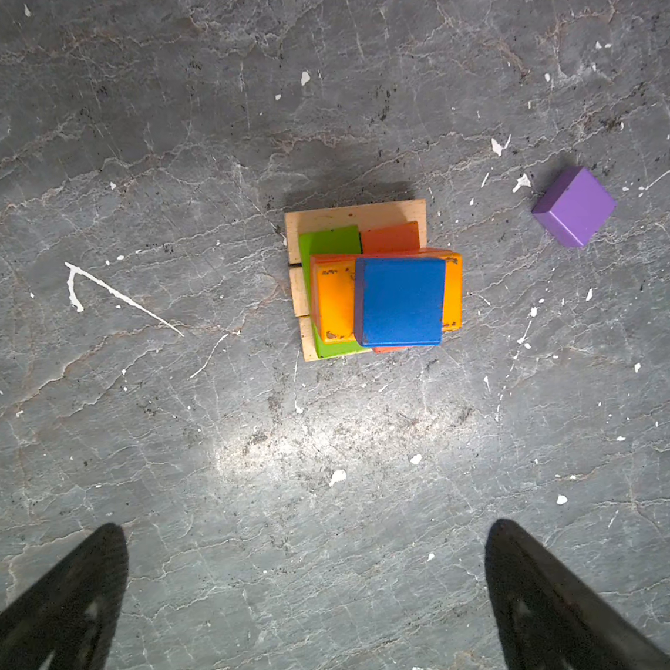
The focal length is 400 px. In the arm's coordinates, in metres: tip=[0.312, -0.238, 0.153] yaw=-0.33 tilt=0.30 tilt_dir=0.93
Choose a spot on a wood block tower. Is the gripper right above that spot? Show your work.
Wood block tower: at (331, 242)
Going straight down, the gripper lands at: (281, 369)
Error right in the picture ≈ 0.023 m
Error up in the picture ≈ 0.068 m
Picture right, in the arm's axes = (cos(yaw), sin(yaw)) = (cos(-0.33), sin(-0.33)) = (0.946, -0.324)
Picture up, in the arm's axes = (-sin(yaw), cos(yaw)) = (0.324, 0.946)
Move = error right × picture right + error up × picture up = 0.023 × (0.946, -0.324) + 0.068 × (0.324, 0.946) = (0.044, 0.057) m
Goal = tip + move = (0.312, -0.238) + (0.044, 0.057) = (0.356, -0.181) m
Distance to move = √(0.044² + 0.057²) = 0.072 m
Lined up (within 0.02 m)? 0.072 ≥ 0.02, so no
